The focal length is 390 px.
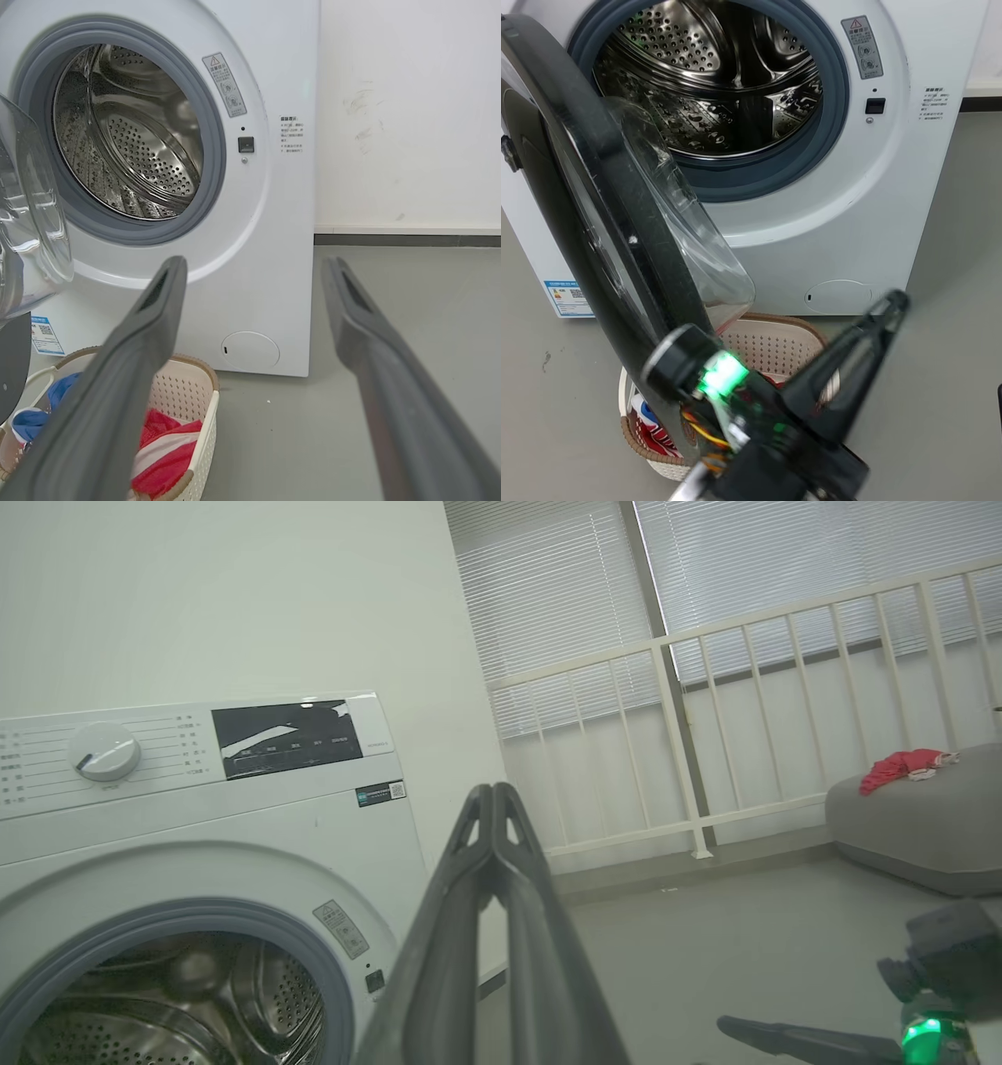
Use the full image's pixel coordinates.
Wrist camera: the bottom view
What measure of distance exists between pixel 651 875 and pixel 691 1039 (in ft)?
3.167

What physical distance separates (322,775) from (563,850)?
1.629 metres

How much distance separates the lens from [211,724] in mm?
422

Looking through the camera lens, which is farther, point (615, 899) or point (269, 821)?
point (615, 899)

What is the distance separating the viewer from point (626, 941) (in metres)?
1.325

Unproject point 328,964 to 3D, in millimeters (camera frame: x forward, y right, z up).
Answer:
(465, -207, -237)

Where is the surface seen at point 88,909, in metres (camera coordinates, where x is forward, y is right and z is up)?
(0.344, -0.391, -0.132)

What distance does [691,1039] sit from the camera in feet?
2.814

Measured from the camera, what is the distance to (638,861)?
1.831 metres

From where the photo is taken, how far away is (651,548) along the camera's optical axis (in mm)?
1530

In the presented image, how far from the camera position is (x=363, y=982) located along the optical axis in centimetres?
48.3

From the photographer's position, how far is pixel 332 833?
1.526ft

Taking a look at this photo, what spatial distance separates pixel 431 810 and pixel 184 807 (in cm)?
73.0

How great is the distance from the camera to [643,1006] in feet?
3.281

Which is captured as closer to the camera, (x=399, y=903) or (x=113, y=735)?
(x=113, y=735)

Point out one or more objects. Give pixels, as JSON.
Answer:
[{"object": "railing", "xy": [744, 714]}, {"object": "grey cushion", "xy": [923, 815]}]

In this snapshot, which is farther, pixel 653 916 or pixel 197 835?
pixel 653 916

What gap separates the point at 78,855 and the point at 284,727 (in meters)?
0.224
